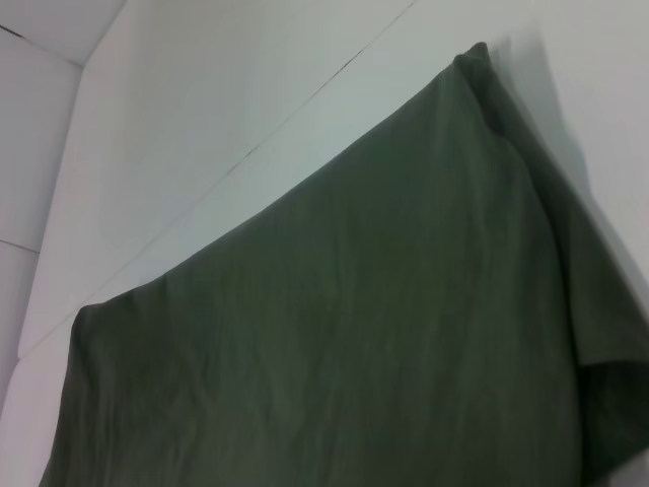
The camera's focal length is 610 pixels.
From the lens, the surface at (89, 90) is about 107 centimeters away.
Measured from the camera, the closer of the surface at (58, 139) and the surface at (409, 244) is the surface at (409, 244).
Comparing how far the surface at (627, 77) and the surface at (96, 172) are from the camera, the nearer is the surface at (627, 77).
The distance between the camera and the surface at (514, 222) comes out to 25 centimeters.
The surface at (96, 172) and the surface at (89, 90) sit about 29 centimeters from each other.
The real-world distance between the surface at (627, 77) and the surface at (58, 139) is approximately 106 centimeters.
